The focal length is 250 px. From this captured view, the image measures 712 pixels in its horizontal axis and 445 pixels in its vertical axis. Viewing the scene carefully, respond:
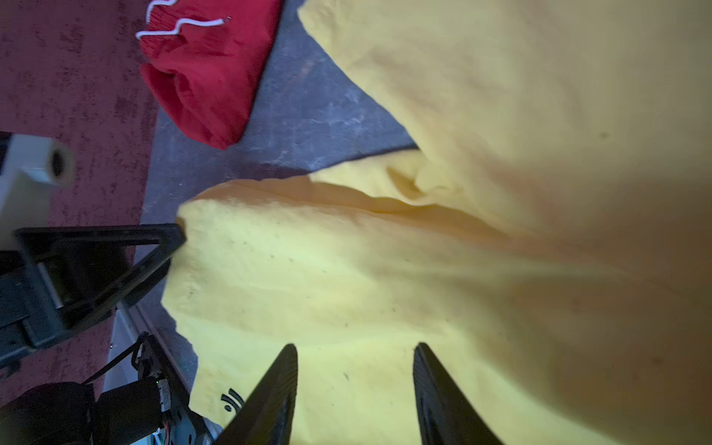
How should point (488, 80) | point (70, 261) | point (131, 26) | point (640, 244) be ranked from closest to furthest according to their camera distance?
1. point (640, 244)
2. point (488, 80)
3. point (70, 261)
4. point (131, 26)

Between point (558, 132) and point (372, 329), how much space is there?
0.131 m

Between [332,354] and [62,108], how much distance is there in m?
0.584

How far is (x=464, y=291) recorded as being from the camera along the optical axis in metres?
0.125

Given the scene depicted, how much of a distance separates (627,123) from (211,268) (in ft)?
0.812

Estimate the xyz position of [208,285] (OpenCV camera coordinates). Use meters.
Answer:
(-0.110, 0.050, 0.192)

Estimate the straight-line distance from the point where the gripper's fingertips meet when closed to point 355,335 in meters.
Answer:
0.060

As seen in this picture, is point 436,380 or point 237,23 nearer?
point 436,380

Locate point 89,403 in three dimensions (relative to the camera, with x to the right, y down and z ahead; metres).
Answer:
(-0.285, 0.191, 0.271)

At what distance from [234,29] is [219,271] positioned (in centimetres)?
24.5

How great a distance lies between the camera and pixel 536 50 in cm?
12.0

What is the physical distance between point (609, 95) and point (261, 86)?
0.272 meters

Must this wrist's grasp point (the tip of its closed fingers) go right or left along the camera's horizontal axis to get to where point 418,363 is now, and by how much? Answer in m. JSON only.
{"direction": "right", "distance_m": 0.024}

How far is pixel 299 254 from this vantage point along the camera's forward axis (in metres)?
0.158

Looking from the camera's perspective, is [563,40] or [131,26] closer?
[563,40]

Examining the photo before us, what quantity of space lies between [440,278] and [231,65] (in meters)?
0.259

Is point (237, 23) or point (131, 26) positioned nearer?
point (237, 23)

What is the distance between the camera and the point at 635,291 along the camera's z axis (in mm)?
97

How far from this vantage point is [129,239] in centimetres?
17.5

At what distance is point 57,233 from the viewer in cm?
15.5

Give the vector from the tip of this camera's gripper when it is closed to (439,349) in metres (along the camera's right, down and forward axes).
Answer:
(0.048, 0.017, 0.040)

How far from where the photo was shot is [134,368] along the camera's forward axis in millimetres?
412

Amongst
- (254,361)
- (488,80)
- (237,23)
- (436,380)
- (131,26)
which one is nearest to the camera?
(436,380)

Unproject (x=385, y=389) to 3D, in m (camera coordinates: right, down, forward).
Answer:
(0.021, 0.100, 0.154)

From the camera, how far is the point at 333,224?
0.148m

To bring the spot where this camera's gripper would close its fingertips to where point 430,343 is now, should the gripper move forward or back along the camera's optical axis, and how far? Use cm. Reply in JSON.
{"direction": "forward", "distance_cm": 4.2}

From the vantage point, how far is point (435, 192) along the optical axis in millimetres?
135
